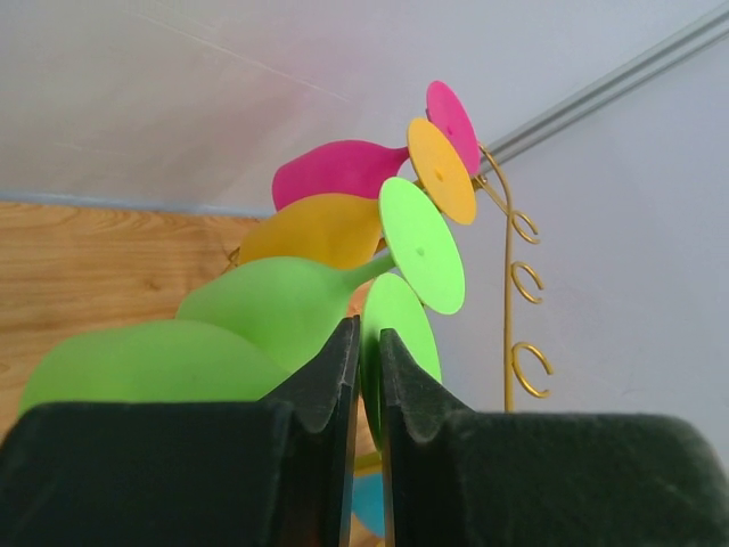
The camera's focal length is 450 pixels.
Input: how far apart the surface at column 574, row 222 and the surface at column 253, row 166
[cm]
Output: Somewhere around 46.7 cm.
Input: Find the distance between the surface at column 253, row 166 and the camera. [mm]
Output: 508 mm or so.
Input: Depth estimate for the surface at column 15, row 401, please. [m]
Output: Depth: 0.343 m.
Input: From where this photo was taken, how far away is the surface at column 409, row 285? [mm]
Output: About 201 mm.
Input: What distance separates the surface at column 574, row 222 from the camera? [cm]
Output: Maybe 66.2 cm.
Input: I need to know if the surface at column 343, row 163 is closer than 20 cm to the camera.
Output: No.
